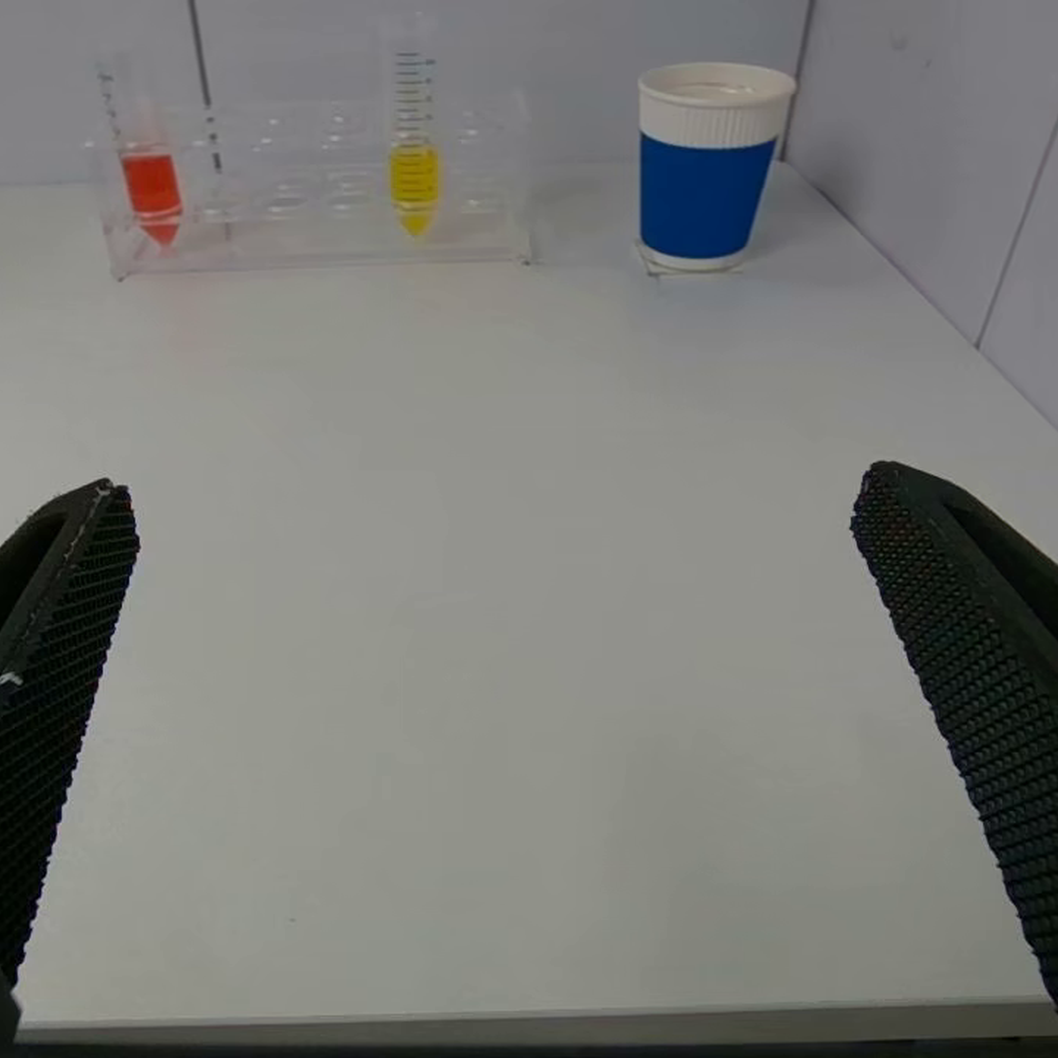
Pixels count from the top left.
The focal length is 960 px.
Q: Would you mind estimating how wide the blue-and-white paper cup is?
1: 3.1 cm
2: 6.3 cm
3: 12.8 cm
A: 2: 6.3 cm
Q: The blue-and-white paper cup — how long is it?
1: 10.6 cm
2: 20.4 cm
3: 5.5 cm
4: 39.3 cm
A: 1: 10.6 cm
